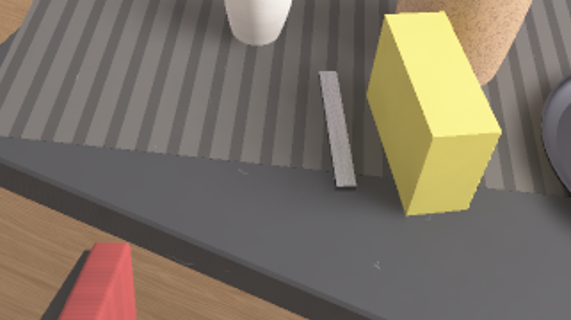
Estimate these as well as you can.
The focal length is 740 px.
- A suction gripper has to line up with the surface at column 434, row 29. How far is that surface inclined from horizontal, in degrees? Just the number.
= 0
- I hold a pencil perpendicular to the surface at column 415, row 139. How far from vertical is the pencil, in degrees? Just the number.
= 90
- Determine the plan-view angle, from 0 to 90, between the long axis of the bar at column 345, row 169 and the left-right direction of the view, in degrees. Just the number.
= 86
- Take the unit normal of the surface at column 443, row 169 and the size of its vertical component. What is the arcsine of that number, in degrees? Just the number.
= 0
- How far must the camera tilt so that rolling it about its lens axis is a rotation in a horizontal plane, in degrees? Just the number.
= 39
